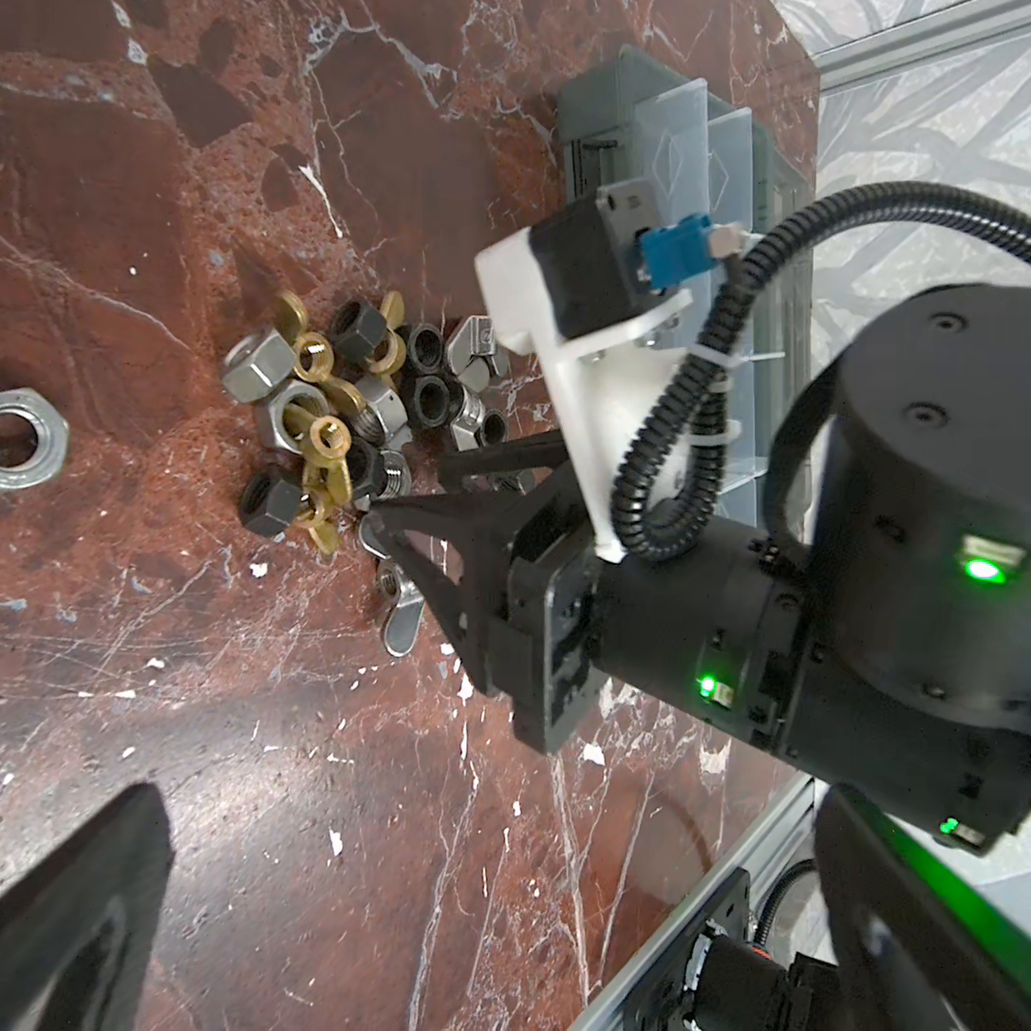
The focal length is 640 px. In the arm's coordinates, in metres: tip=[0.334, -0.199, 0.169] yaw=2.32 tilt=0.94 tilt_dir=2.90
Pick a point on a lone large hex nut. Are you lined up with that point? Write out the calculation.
Lone large hex nut: at (12, 440)
Where the gripper would land, going straight down: (117, 633)
Error right in the picture ≈ -0.027 m
Error up in the picture ≈ 0.055 m
Picture right, in the arm's axes = (cos(yaw), sin(yaw)) = (cos(2.32), sin(2.32)) = (-0.681, 0.732)
Picture up, in the arm's axes = (-sin(yaw), cos(yaw)) = (-0.732, -0.681)
Move = error right × picture right + error up × picture up = -0.027 × (-0.681, 0.732) + 0.055 × (-0.732, -0.681) = (-0.022, -0.057) m
New position = tip + move = (0.334, -0.199) + (-0.022, -0.057) = (0.312, -0.256) m
Distance to move = √((-0.022)² + (-0.057)²) = 0.061 m
Lined up (within 0.02 m)? 0.061 ≥ 0.02, so no
